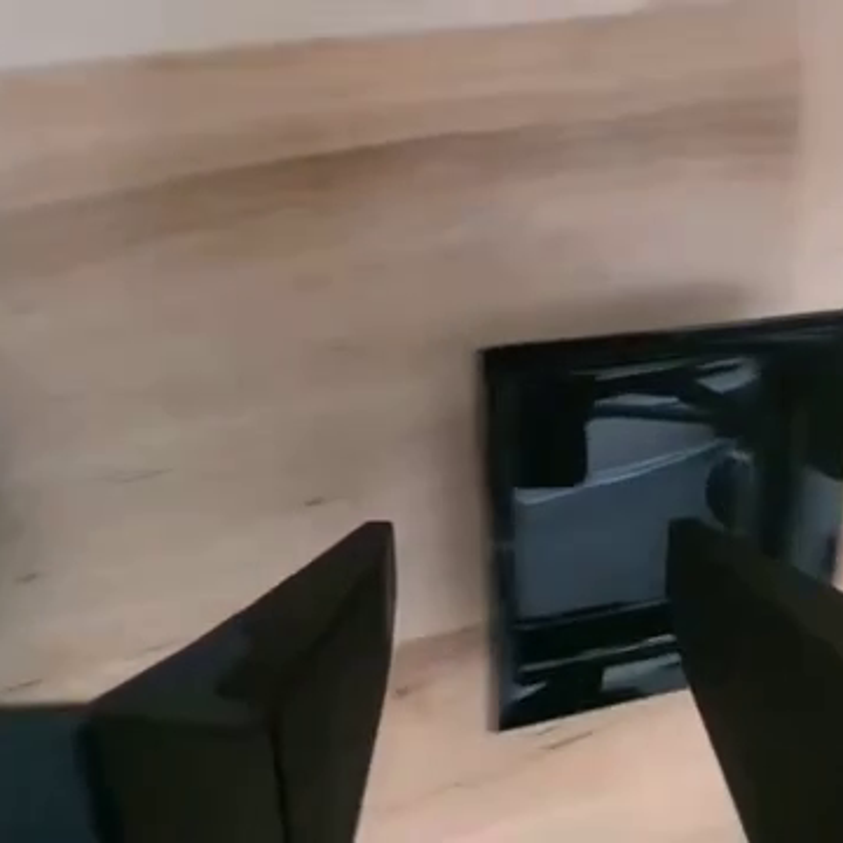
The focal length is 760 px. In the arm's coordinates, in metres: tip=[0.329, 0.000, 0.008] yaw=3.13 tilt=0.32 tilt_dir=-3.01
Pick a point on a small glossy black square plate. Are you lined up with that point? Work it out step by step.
Small glossy black square plate: at (652, 429)
Where the gripper would land: (533, 555)
Gap right in the picture ~ 0.016 m
Gap up in the picture ~ 0.018 m
Picture right, in the arm's axes = (cos(yaw), sin(yaw)) = (cos(3.13), sin(3.13)) = (-1.000, 0.012)
Picture up, in the arm's axes = (-sin(yaw), cos(yaw)) = (-0.012, -1.000)
Move = gap right * picture right + gap up * picture up = 0.016 * (-1.000, 0.012) + 0.018 * (-0.012, -1.000) = (-0.016, -0.018) m
Target = tip + move = (0.329, 0.000) + (-0.016, -0.018) = (0.313, -0.018) m
Distance to move = sqrt((-0.016)**2 + (-0.018)**2) = 0.024 m
Lined up (within 0.02 m)? 0.024 >= 0.02, so no
